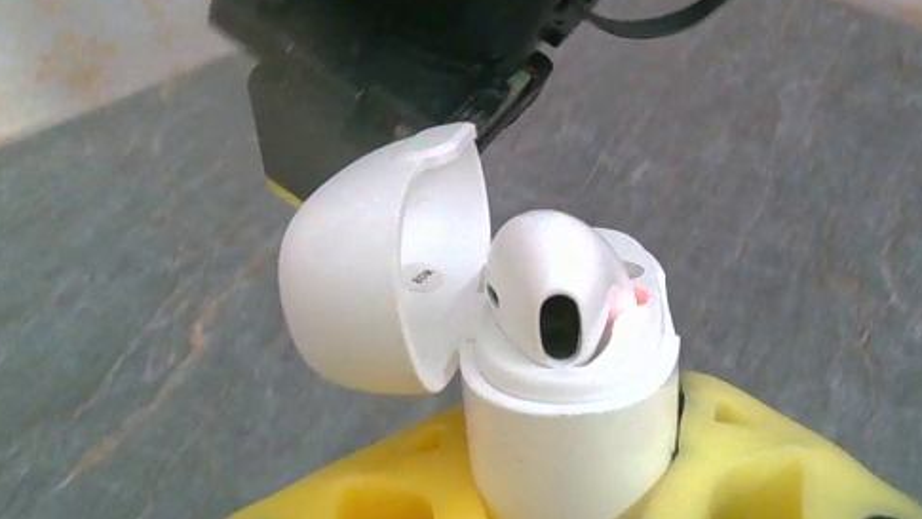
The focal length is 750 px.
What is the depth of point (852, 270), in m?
0.48
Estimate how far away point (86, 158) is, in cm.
55.9
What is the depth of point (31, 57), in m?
0.57
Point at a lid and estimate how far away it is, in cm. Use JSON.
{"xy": [384, 249], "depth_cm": 6.3}
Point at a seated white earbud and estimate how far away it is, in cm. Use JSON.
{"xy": [557, 284], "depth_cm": 6.3}
